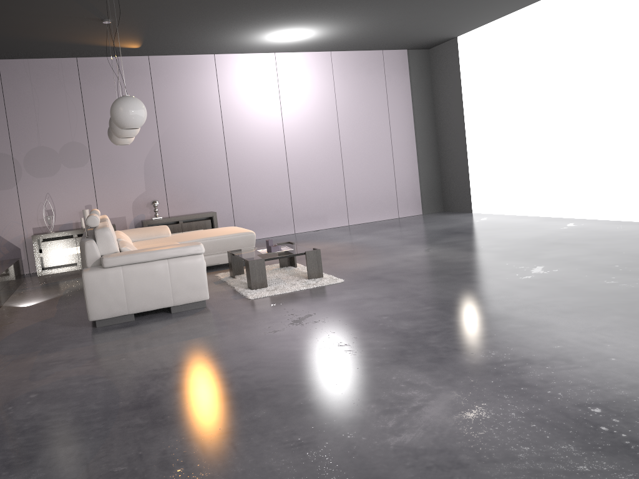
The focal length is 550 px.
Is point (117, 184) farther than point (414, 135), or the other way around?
point (414, 135)

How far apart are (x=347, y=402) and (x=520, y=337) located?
45.3 inches

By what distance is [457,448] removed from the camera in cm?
195

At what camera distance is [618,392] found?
2.25 meters

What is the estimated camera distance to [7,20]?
19.8 feet

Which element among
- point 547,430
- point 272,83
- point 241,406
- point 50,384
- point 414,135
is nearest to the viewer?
point 547,430

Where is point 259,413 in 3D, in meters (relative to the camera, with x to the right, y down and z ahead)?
(-0.26, 0.88, 2.42)

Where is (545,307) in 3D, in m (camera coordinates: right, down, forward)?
(1.45, 0.61, 3.54)

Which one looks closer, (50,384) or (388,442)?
(388,442)

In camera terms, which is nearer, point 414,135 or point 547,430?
point 547,430

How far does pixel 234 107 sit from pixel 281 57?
1158 millimetres

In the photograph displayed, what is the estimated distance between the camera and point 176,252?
14.6ft

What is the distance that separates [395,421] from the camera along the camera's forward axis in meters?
2.21

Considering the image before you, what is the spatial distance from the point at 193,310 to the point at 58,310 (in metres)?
1.50

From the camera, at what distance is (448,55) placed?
379 inches

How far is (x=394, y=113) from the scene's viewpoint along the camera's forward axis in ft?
32.4

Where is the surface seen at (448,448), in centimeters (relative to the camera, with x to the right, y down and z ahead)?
(46, 84, 196)

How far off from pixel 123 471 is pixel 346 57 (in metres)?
8.39

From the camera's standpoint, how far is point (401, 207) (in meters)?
10.0

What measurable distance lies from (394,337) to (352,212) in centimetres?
645

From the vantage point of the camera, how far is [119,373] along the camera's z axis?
10.3 feet

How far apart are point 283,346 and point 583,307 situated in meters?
1.88

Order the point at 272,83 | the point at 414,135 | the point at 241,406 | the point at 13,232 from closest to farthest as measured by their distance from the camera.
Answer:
the point at 241,406 < the point at 13,232 < the point at 272,83 < the point at 414,135
